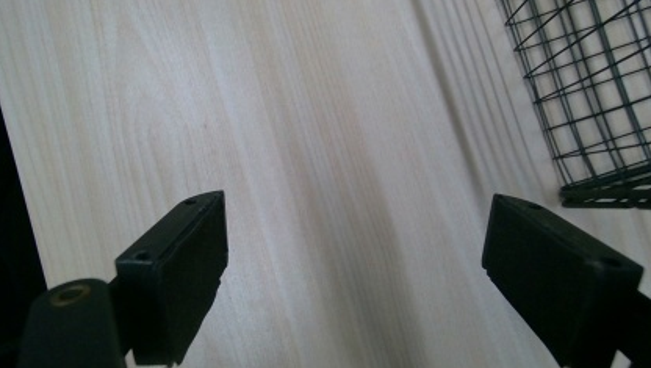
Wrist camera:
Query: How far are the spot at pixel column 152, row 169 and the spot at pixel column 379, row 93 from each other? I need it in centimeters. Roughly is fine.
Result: roughly 11 centimeters
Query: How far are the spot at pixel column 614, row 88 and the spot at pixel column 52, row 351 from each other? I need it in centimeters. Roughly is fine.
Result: roughly 21 centimeters
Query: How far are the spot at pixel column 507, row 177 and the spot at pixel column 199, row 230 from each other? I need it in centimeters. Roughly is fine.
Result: roughly 14 centimeters
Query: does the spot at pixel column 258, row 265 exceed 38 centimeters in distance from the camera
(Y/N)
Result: N
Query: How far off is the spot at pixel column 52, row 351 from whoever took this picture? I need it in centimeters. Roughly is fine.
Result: Depth: 5 centimeters.
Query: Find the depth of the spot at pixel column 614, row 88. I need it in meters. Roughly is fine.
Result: Somewhere near 0.16 meters.
